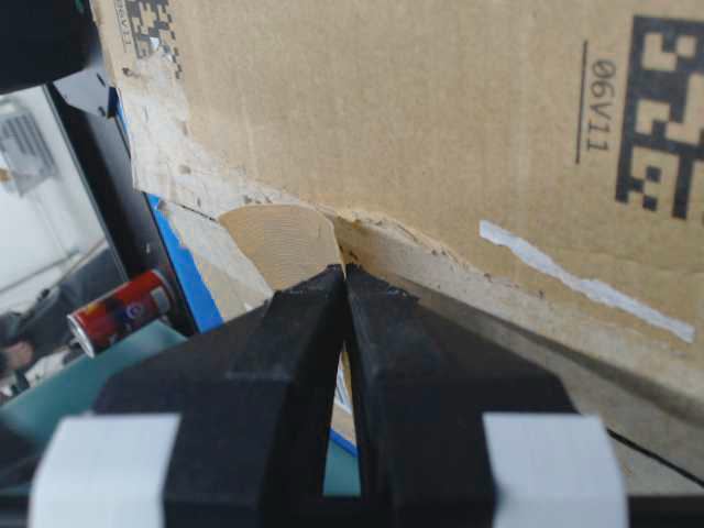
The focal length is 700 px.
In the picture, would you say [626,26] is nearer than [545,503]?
No

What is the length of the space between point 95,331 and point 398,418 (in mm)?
756

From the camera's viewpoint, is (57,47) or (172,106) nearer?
(172,106)

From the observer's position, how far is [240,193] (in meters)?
0.196

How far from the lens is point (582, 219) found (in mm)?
101

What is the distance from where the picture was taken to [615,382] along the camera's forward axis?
0.113m

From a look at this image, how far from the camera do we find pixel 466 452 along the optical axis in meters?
0.065

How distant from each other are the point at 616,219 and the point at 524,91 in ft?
0.073

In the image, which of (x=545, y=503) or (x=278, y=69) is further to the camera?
(x=278, y=69)

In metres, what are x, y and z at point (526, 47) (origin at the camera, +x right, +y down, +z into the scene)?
(0.026, -0.029, 0.096)

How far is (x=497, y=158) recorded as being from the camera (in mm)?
110

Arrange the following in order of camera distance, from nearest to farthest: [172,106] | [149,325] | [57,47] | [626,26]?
[626,26] → [172,106] → [57,47] → [149,325]

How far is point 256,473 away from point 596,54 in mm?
65

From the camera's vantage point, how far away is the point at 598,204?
9.7 centimetres

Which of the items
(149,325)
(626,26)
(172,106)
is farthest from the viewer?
(149,325)

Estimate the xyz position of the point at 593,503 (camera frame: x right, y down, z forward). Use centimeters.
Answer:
(2.2, 2.1, 6.0)

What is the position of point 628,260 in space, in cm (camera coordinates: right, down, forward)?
(4.0, 0.0, 9.8)

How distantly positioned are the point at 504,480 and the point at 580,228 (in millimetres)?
51

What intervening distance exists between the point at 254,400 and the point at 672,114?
5.9 cm

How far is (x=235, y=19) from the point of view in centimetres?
15.7

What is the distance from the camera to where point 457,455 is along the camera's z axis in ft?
0.211

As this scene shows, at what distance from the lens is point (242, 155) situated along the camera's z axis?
0.183 metres

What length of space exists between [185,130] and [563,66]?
0.452ft
